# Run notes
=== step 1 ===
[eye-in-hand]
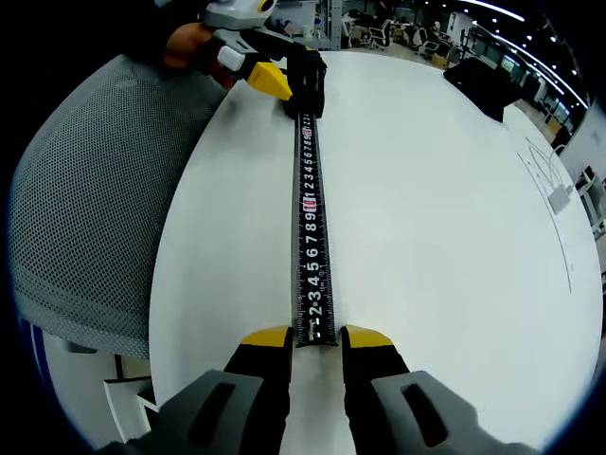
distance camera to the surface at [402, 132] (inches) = 8.4
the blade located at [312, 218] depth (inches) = 5.9
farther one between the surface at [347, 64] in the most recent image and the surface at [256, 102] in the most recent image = surface at [347, 64] in the most recent image
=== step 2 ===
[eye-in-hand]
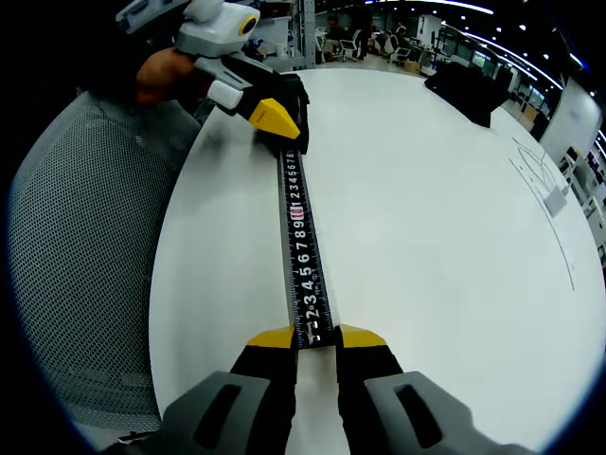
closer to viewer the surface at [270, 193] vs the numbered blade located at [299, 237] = numbered blade located at [299, 237]
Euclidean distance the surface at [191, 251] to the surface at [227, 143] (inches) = 6.4
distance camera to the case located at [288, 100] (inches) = 6.6
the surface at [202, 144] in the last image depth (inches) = 9.8
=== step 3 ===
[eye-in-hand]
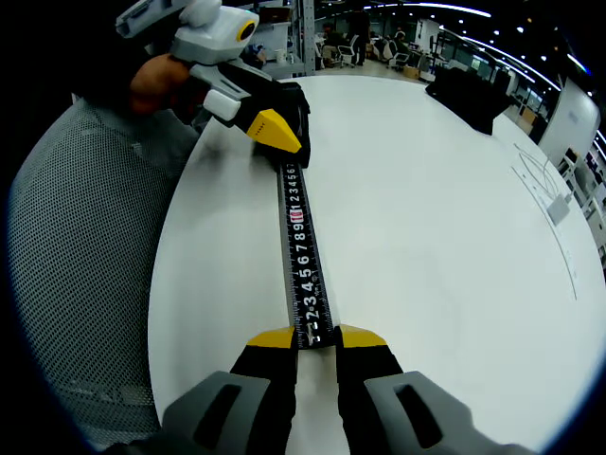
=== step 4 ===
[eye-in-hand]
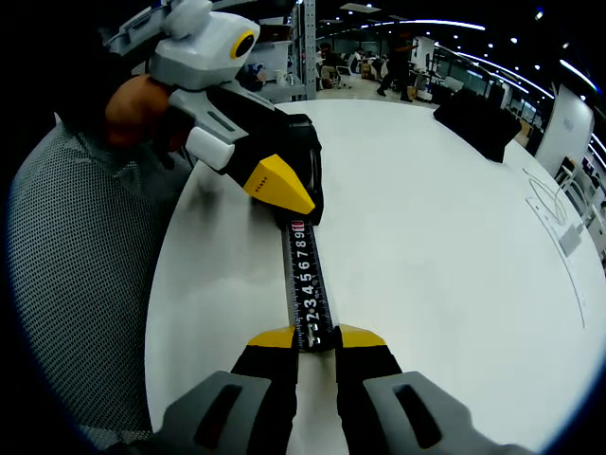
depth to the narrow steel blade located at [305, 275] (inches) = 5.5
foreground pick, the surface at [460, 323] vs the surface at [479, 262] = surface at [460, 323]
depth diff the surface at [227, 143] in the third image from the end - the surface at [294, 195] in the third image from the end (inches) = 2.9
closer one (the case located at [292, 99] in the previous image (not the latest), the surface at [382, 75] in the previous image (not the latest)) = case located at [292, 99] in the previous image (not the latest)
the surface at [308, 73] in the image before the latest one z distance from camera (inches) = 30.5
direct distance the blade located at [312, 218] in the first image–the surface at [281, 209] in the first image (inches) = 1.3
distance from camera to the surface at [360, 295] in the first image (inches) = 5.4
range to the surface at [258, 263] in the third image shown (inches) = 6.1
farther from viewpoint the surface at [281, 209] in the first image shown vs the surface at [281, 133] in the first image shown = surface at [281, 133] in the first image shown
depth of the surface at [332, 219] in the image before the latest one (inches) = 6.8
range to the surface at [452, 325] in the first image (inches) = 4.7
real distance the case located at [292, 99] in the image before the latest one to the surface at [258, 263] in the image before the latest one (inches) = 6.0
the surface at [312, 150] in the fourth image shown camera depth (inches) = 5.5
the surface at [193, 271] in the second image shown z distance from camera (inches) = 5.9
